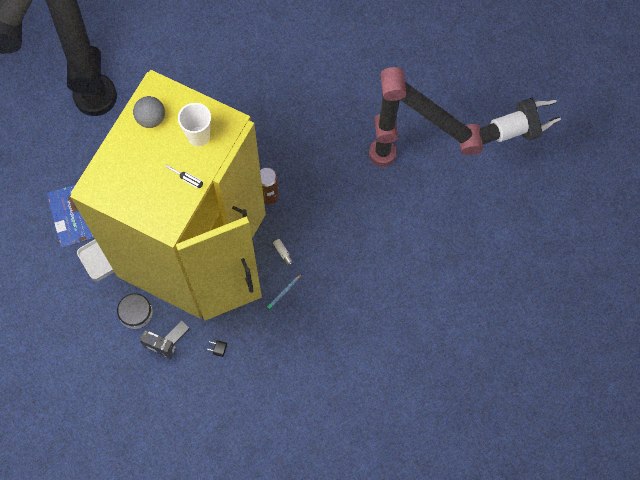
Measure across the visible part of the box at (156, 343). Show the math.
Real size ≈ 8.7 cm
Edges: (141, 337), (174, 351)
Size in the image = √((174 - 141)² + (351 - 337)²) = 36 px
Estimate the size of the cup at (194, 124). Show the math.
Real size ≈ 8.7 cm
Edges: (194, 103), (194, 145)
Size in the image = 145 - 103 = 42 px
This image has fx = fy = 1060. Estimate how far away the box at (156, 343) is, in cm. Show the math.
Depth = focal length · real size / size in the image = 1060 · 8.7 / 36 = 256.2 cm
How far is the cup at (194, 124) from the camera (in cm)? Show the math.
Depth = focal length · real size / size in the image = 1060 · 8.7 / 42 = 219.6 cm
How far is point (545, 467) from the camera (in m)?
2.56
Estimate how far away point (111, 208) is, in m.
2.18
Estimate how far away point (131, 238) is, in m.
2.26
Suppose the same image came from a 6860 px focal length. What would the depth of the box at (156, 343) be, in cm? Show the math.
Depth = focal length · real size / size in the image = 6860 · 8.7 / 36 = 1657.8 cm
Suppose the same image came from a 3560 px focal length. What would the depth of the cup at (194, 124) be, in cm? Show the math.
Depth = focal length · real size / size in the image = 3560 · 8.7 / 42 = 737.4 cm
